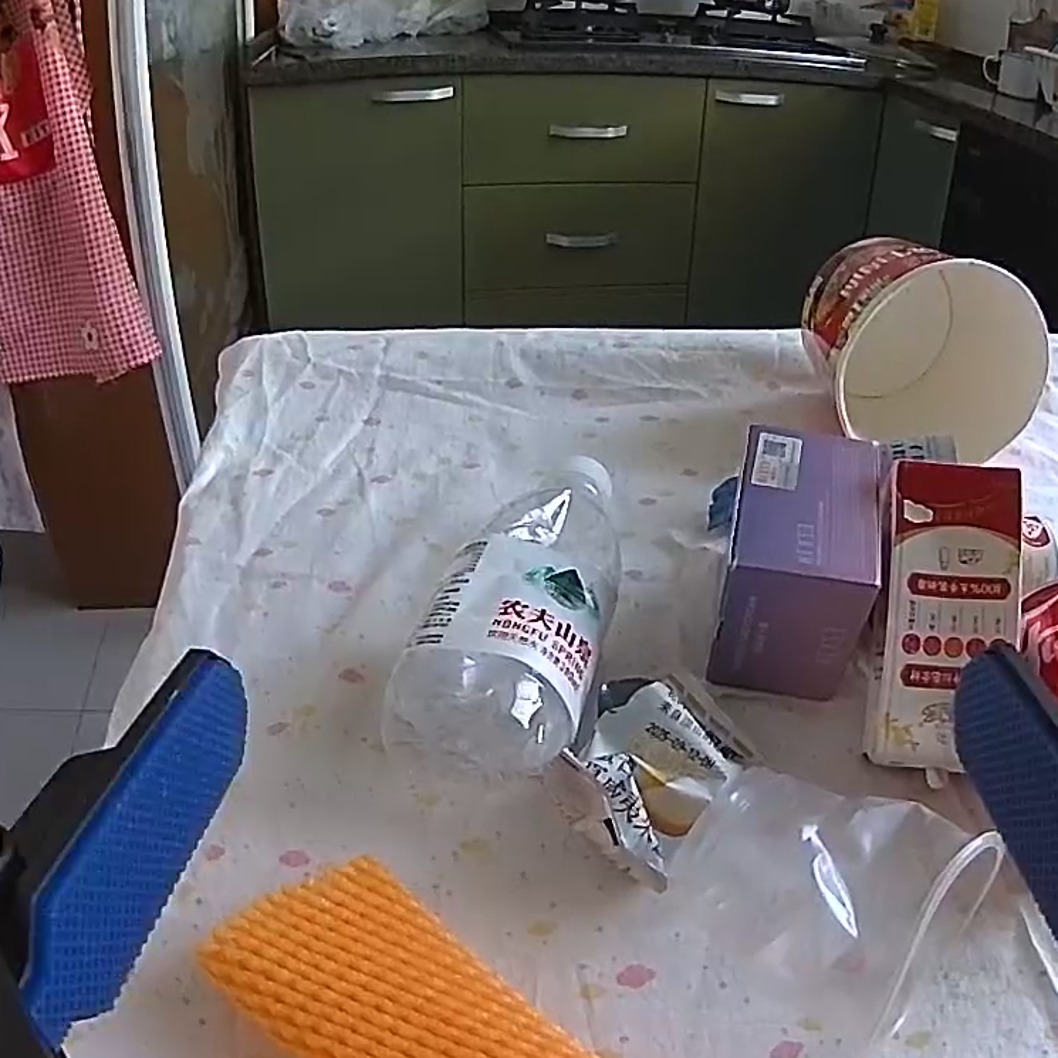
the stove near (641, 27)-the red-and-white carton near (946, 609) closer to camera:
red-and-white carton
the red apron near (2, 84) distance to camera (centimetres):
79.3
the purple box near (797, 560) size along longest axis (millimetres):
106
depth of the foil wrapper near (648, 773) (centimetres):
27.0
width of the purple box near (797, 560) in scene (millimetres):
56
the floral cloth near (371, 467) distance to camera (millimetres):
467
